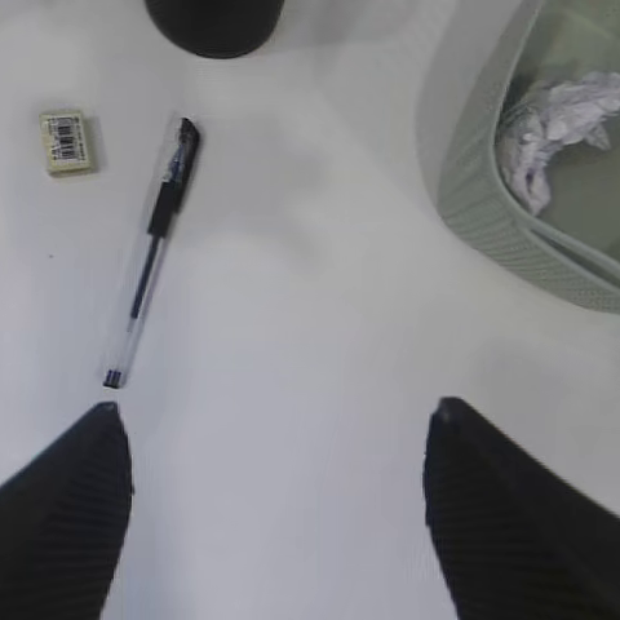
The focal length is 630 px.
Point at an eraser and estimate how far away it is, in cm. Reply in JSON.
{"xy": [66, 141], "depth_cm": 33.3}
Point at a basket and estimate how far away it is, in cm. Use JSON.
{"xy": [473, 169], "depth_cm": 30.1}
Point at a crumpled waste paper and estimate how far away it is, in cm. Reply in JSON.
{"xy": [563, 123], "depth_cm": 32.1}
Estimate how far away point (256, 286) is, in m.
0.350
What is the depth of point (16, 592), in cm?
7.0
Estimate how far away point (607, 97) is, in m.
0.316
